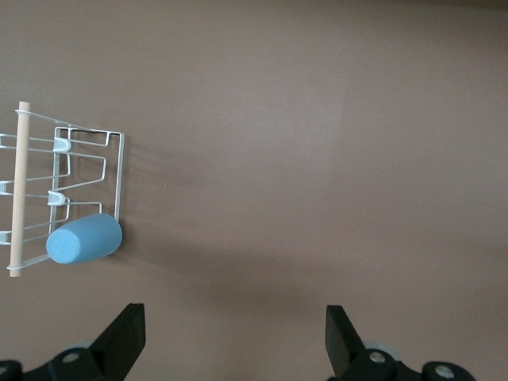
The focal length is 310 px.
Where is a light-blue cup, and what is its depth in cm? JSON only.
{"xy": [89, 238], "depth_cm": 48.1}
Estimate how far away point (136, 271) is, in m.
0.604
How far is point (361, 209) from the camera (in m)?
0.582
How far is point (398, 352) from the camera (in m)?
0.599
